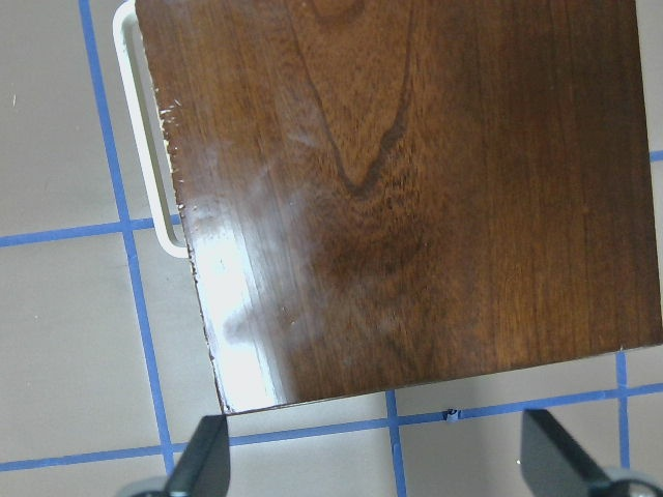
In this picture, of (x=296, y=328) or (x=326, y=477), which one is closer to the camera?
(x=296, y=328)

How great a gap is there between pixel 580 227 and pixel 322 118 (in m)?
0.153

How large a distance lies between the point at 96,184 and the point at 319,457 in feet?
1.177

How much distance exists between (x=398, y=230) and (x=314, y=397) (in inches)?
4.22

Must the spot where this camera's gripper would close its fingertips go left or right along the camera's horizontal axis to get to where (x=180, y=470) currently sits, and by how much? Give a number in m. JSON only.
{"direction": "left", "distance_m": 0.049}

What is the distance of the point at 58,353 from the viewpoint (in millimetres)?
494

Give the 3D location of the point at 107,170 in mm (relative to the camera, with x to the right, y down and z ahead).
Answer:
(-222, -79, 470)

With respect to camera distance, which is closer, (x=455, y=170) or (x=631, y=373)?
(x=455, y=170)

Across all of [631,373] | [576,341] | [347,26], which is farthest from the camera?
[631,373]

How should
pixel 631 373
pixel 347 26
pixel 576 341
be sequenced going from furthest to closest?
1. pixel 631 373
2. pixel 576 341
3. pixel 347 26

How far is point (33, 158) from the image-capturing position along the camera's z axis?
469mm

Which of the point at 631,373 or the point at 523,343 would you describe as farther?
the point at 631,373

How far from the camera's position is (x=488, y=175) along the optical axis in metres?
0.261

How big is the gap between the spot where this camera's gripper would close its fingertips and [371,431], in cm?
36.9

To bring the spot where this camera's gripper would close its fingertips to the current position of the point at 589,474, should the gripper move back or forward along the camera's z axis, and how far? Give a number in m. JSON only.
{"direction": "back", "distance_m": 0.050}

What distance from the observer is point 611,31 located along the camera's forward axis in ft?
0.821

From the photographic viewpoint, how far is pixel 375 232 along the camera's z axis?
265mm

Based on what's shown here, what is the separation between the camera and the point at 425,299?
0.270m

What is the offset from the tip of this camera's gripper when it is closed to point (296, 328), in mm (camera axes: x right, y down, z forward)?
(-34, -13, 112)

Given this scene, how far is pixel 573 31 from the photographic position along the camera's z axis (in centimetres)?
25.1

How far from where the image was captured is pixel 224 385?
276 mm

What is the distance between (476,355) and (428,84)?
15.3 cm

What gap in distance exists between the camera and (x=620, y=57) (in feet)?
0.827

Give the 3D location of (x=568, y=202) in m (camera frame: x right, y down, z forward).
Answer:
(0.128, -0.026, 0.263)

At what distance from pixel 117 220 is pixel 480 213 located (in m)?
0.364

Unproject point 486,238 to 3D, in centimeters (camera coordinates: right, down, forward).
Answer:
(8.4, -0.7, 26.6)

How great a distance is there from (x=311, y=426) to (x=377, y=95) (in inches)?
14.45
